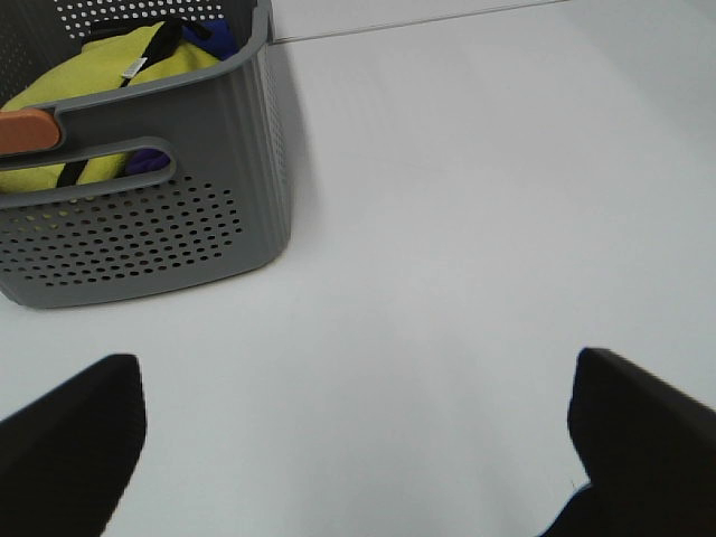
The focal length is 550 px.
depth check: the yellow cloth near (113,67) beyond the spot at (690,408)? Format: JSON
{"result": true}
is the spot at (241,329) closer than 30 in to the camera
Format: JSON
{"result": true}
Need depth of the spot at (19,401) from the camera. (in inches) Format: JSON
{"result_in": 14.7}
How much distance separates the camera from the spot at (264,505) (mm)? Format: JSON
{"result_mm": 329}
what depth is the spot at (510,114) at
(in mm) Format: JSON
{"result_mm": 548}
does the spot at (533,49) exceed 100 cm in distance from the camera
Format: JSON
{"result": false}
